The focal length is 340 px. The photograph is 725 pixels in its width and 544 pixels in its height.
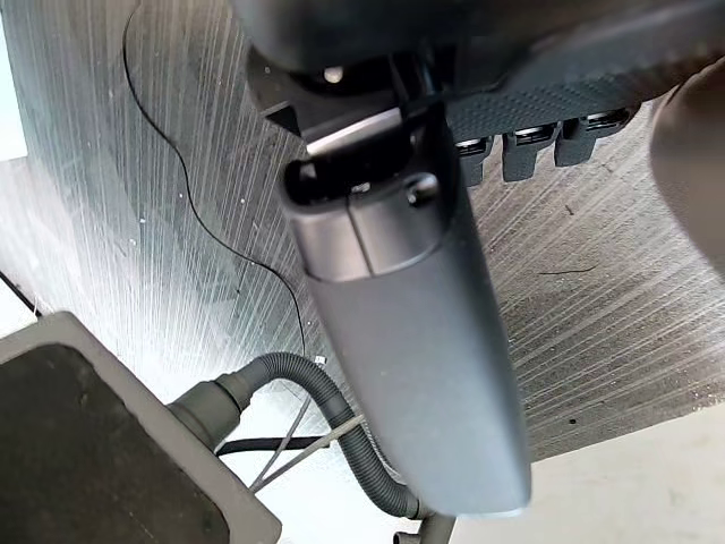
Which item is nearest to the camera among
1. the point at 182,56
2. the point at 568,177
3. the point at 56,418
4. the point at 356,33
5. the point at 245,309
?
the point at 356,33

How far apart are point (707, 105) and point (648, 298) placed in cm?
47.7

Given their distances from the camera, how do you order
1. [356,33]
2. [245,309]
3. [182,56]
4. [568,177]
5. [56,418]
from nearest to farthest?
[356,33] < [56,418] < [568,177] < [182,56] < [245,309]

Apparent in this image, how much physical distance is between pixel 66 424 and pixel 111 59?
843 millimetres

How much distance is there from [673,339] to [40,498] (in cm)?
69.8

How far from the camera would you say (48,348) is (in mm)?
254

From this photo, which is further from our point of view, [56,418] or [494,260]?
[494,260]

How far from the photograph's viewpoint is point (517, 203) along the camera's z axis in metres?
0.489

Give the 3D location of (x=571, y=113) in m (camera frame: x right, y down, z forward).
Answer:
(0.041, -0.033, 0.070)

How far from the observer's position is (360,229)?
0.046 meters

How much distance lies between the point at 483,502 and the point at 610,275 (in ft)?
1.694

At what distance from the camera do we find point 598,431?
1.966 ft

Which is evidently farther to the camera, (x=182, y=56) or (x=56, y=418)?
(x=182, y=56)

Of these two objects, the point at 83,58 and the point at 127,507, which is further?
the point at 83,58

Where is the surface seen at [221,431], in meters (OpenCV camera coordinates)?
(-0.151, 0.157, 0.347)

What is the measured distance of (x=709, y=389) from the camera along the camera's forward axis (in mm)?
492

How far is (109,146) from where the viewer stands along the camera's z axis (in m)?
0.858

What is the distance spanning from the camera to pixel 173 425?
0.285 m

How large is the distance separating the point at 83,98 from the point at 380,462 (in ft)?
3.477

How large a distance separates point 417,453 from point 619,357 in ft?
1.973

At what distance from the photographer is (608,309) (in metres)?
0.502

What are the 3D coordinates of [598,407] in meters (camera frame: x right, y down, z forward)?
(0.388, 0.223, 0.580)

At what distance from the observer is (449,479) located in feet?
0.229
